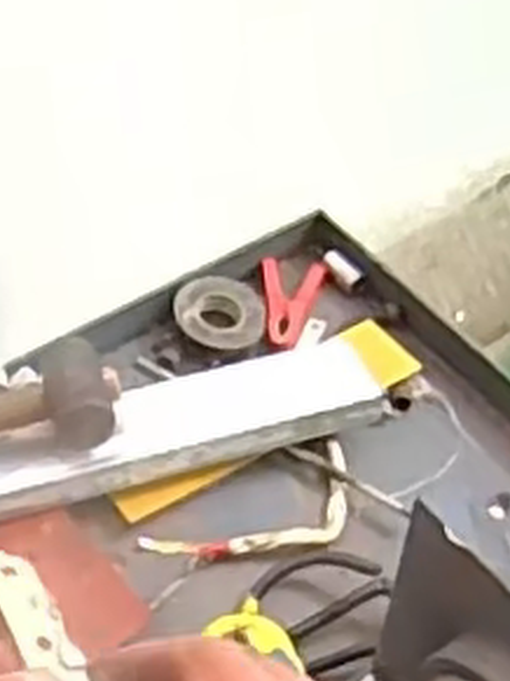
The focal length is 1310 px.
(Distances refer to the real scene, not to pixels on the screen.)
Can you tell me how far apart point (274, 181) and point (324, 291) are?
726 millimetres

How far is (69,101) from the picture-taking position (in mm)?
1614

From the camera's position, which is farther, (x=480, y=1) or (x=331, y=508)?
(x=480, y=1)

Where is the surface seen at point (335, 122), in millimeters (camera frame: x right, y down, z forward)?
(112, -302, 1851)

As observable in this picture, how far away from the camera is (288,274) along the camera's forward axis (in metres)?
1.13

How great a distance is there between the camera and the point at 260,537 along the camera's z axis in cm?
95.6

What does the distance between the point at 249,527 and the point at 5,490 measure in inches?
7.10

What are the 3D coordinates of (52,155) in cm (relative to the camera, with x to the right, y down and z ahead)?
(-24.7, -22.4, 160.4)

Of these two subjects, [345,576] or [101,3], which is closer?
[345,576]

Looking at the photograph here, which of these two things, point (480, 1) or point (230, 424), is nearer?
point (230, 424)

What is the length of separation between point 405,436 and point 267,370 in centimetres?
12.3

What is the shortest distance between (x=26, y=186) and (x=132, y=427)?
2.213 ft

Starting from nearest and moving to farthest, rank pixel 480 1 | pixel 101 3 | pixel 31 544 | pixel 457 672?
1. pixel 457 672
2. pixel 31 544
3. pixel 101 3
4. pixel 480 1

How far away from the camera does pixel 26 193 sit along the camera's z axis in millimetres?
1590

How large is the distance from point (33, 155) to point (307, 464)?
73.4 cm

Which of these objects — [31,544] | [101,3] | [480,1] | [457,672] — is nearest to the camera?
[457,672]

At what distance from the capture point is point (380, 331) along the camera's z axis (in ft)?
3.57

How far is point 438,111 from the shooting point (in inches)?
76.62

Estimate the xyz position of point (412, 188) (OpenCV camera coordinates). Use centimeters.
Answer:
(23.2, -22.3, 195.7)

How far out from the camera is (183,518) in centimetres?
96.6

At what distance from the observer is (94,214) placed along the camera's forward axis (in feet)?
5.46

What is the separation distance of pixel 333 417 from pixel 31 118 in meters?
0.74

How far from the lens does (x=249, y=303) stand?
1.09 m
